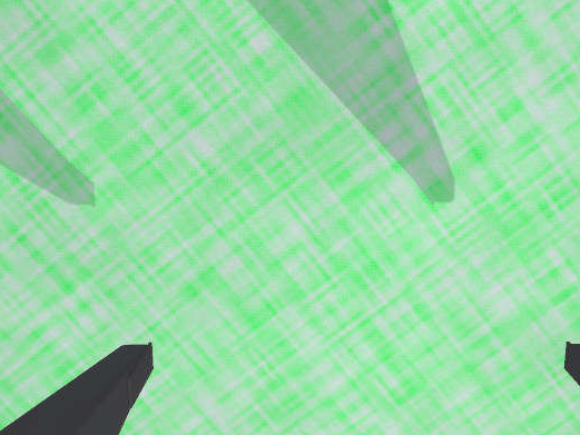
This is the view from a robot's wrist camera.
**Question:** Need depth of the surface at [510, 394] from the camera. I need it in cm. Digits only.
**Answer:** 19.2

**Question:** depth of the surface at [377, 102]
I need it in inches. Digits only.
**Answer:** 6.9

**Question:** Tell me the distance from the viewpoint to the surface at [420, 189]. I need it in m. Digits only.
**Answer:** 0.180

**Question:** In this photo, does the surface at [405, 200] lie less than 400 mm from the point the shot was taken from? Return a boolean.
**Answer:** true

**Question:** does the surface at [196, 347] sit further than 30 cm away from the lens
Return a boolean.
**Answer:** false

